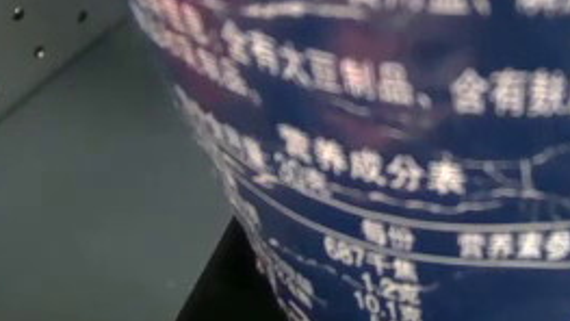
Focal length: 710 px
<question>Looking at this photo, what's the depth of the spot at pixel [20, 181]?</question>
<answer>Estimated at 0.315 meters.</answer>
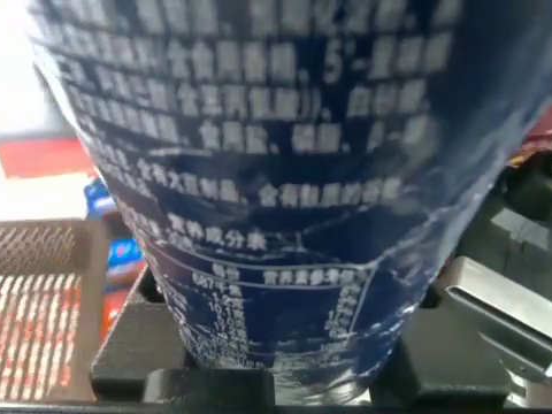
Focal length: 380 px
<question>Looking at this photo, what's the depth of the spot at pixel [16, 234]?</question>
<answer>Estimated at 0.359 meters.</answer>
